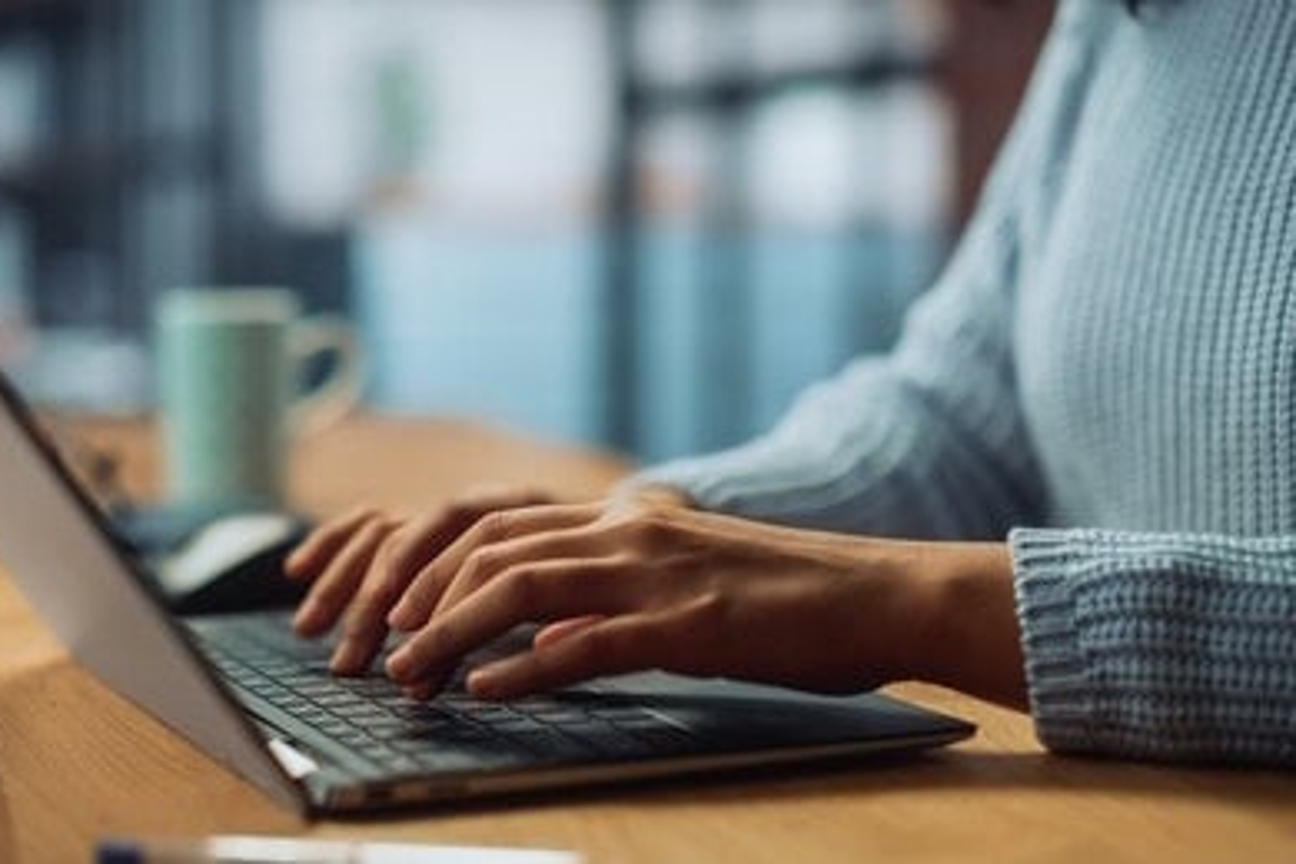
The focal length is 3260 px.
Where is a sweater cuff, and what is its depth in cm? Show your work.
Position in the image: (1055, 636)
Opposite edges: (1038, 530), (1068, 749)
Apparent size = √((1068 − 1038)² + (749 − 530)²) = 221 px
Physical size ≈ 6.7 cm
Distance from the camera = focal length × physical size ÷ apparent size = 3260 × 6.7 ÷ 221 = 98.8 cm
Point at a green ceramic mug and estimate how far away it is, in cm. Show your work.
Position in the image: (244, 390)
Opposite edges: (194, 500), (290, 290)
Apparent size = √((290 − 194)² + (500 − 290)²) = 231 px
Physical size ≈ 11.3 cm
Distance from the camera = focal length × physical size ÷ apparent size = 3260 × 11.3 ÷ 231 = 159.5 cm
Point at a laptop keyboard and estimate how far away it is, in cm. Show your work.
Position in the image: (410, 722)
Opposite edges: (204, 649), (682, 749)
Apparent size = √((682 − 204)² + (749 − 649)²) = 488 px
Physical size ≈ 14.9 cm
Distance from the camera = focal length × physical size ÷ apparent size = 3260 × 14.9 ÷ 488 = 99.5 cm
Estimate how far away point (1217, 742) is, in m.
0.98
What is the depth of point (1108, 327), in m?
1.26
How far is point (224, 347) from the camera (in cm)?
158.5
